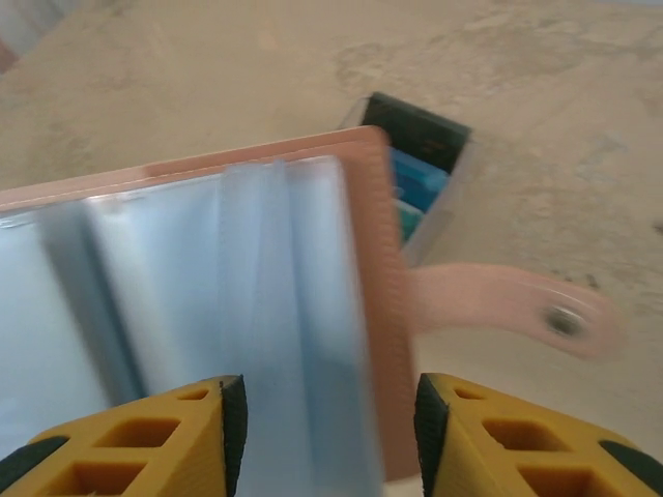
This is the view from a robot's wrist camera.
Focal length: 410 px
Which one is farther, camera-wise: the surface at (616, 154) or the surface at (363, 27)?
A. the surface at (616, 154)
B. the surface at (363, 27)
Answer: B. the surface at (363, 27)
Which one is farther, camera-wise: the surface at (422, 24) or the surface at (529, 232)?
A. the surface at (529, 232)
B. the surface at (422, 24)
Answer: B. the surface at (422, 24)
Which one is farther, camera-wise: the surface at (47, 470) or the surface at (427, 249)?
A. the surface at (427, 249)
B. the surface at (47, 470)
Answer: A. the surface at (427, 249)
Depth reading at the surface at (632, 275)?
A. 13.7 centimeters
B. 29.3 centimeters
Answer: B. 29.3 centimeters
Measure the straight-line distance from the surface at (616, 154) to the surface at (632, 275).
A. 11.3 centimeters
B. 2.5 centimeters
C. 1.2 centimeters
D. 5.4 centimeters
Answer: A. 11.3 centimeters
Distance from the surface at (427, 249) to the surface at (363, 27)?
A. 49.0 centimeters
B. 30.4 centimeters
C. 79.1 centimeters
Answer: B. 30.4 centimeters
